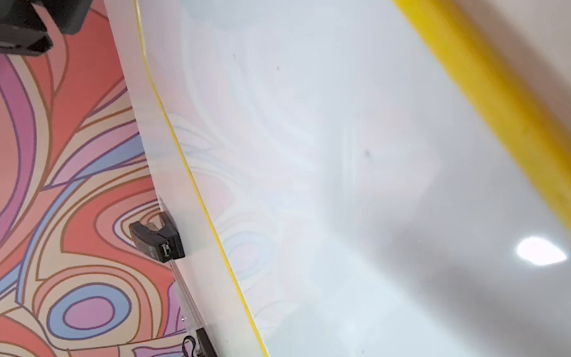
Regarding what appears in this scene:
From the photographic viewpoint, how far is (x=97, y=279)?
69.3 centimetres

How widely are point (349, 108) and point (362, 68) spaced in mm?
10

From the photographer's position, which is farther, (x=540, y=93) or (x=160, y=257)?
(x=160, y=257)

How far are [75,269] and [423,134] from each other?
0.708m

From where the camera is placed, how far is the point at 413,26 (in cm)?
7.2

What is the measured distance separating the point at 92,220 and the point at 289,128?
0.610 metres

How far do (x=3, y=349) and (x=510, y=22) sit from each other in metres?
0.823

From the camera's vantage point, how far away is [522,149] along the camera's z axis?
0.199 feet

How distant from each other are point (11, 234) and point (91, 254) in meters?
0.102

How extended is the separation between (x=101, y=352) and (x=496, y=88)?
81.4cm

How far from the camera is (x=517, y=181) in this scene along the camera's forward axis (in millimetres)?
63

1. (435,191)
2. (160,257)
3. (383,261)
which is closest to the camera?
(435,191)

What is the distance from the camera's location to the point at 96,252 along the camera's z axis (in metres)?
0.680

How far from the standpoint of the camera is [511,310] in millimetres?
72

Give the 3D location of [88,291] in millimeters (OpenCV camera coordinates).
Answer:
(-310, 173, 695)

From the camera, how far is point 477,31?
6.3cm

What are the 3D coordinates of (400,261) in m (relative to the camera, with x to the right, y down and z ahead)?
(0.028, 0.019, 0.096)

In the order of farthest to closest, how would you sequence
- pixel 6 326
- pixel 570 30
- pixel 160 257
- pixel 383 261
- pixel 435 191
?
pixel 6 326 → pixel 160 257 → pixel 383 261 → pixel 435 191 → pixel 570 30

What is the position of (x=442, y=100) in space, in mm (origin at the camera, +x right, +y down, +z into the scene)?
(27, -12, 70)

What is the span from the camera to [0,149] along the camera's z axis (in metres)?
0.600

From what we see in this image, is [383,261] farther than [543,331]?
Yes

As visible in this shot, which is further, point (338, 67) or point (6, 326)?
point (6, 326)

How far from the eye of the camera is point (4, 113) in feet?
1.930
